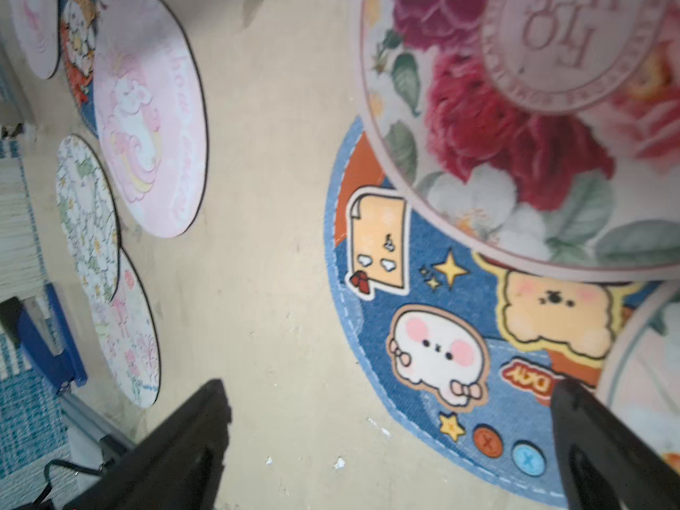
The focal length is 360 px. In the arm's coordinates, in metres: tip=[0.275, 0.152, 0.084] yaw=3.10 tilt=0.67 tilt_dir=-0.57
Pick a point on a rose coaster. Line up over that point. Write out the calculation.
Rose coaster: pixel (605, 66)
Going straight down, the gripper lands at: (485, 308)
Gap right in the image ≈ 0.037 m
Gap up in the image ≈ 0.089 m
Image right, in the arm's axes = (cos(yaw), sin(yaw)) = (cos(3.10), sin(3.10)) = (-0.999, 0.042)
Image up, in the arm's axes = (-sin(yaw), cos(yaw)) = (-0.042, -0.999)
Move = gap right × image right + gap up × image up = 0.037 × (-0.999, 0.042) + 0.089 × (-0.042, -0.999) = (-0.041, -0.087) m
New position = tip + move = (0.275, 0.152) + (-0.041, -0.087) = (0.234, 0.065) m
Distance to move = √((-0.041)² + (-0.087)²) = 0.096 m
Lined up to begin with (within 0.02 m)? 0.096 ≥ 0.02, so no
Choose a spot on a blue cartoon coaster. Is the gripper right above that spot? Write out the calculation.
Blue cartoon coaster: pixel (439, 338)
Going straight down, the gripper lands at: (485, 308)
Gap right in the image ≈ -0.021 m
Gap up in the image ≈ -0.019 m
Image right, in the arm's axes = (cos(yaw), sin(yaw)) = (cos(3.10), sin(3.10)) = (-0.999, 0.042)
Image up, in the arm's axes = (-sin(yaw), cos(yaw)) = (-0.042, -0.999)
Move = gap right × image right + gap up × image up = -0.021 × (-0.999, 0.042) + (-0.019) × (-0.042, -0.999) = (0.022, 0.018) m
New position = tip + move = (0.275, 0.152) + (0.022, 0.018) = (0.297, 0.170) m
Distance to move = √(0.022² + 0.018²) = 0.028 m
Lined up (within 0.02 m)? 0.028 ≥ 0.02, so no
